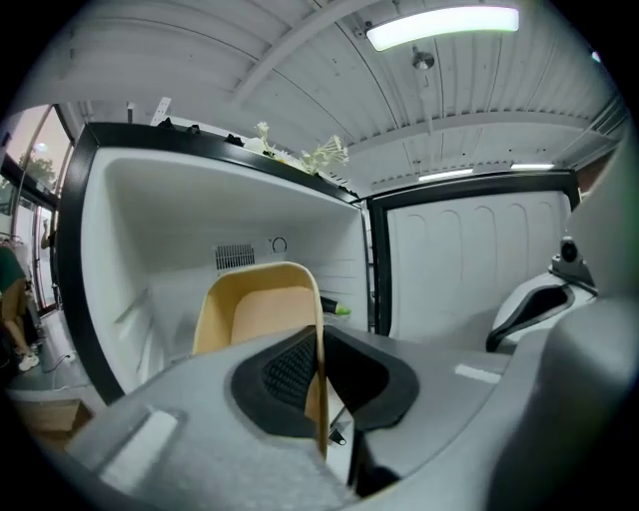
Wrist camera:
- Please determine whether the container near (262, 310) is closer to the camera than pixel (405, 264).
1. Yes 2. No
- 1
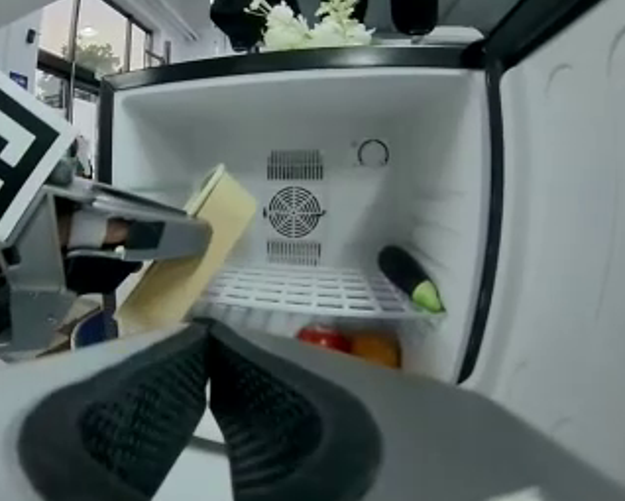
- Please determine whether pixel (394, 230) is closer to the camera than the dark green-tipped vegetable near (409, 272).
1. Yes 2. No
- 2
